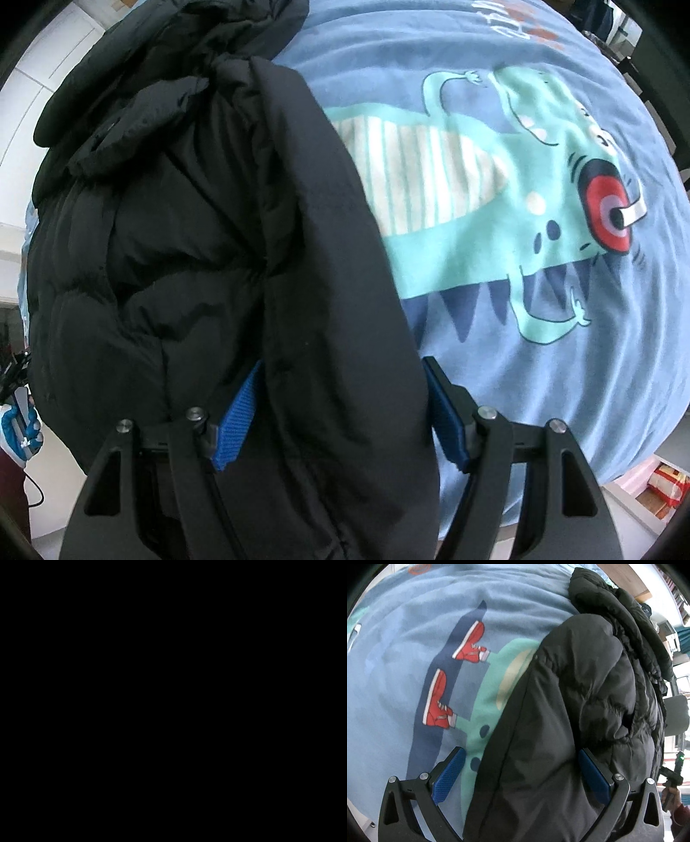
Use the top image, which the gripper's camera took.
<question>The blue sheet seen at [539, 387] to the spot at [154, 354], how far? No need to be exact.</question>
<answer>about 8 inches</answer>
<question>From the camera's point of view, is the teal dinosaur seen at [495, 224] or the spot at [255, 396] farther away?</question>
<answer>the teal dinosaur seen at [495, 224]</answer>
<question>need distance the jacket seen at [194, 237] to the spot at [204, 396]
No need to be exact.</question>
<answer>about 3 inches</answer>
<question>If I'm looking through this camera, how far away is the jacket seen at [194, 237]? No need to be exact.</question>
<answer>about 4 inches</answer>
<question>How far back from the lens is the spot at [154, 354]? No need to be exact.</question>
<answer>about 4 inches</answer>
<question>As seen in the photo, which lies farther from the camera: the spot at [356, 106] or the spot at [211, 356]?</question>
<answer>the spot at [356, 106]</answer>
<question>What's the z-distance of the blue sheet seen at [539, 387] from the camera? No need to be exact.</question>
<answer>about 4 inches</answer>
